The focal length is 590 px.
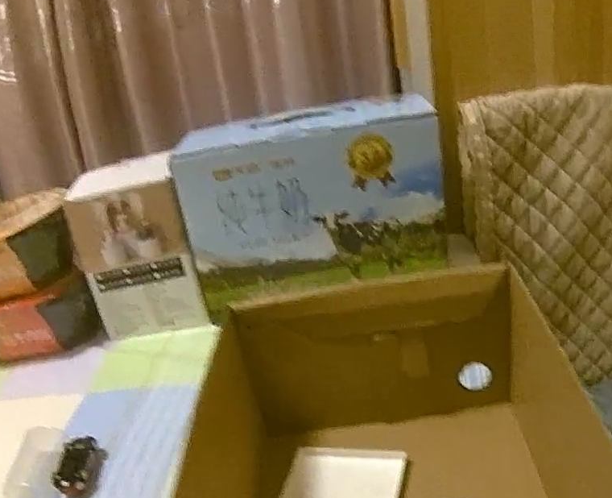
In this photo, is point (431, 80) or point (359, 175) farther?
point (431, 80)

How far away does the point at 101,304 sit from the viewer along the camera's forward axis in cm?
68.4

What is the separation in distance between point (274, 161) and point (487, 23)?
31.5 cm

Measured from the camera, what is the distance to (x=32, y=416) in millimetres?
595

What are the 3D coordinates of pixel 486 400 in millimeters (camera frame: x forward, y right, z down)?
(469, 148, 123)

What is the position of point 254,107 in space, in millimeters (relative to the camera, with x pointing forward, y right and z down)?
(1581, -142, -378)

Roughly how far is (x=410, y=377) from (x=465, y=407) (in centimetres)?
5.7

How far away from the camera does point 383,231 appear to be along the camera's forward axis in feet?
2.091

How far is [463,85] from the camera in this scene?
71.2 centimetres

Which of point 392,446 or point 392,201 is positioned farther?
point 392,201

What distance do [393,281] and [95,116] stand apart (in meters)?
1.351

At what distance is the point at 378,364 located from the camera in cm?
45.6

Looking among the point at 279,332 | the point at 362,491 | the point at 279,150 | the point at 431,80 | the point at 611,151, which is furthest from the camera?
the point at 431,80

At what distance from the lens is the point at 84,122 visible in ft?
5.054

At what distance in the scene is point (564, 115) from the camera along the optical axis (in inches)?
26.51

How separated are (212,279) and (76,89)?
109.5 cm

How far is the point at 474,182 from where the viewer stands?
69.4cm

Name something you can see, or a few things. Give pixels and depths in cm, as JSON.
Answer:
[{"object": "cardboard box", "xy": [536, 335], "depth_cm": 36.7}]
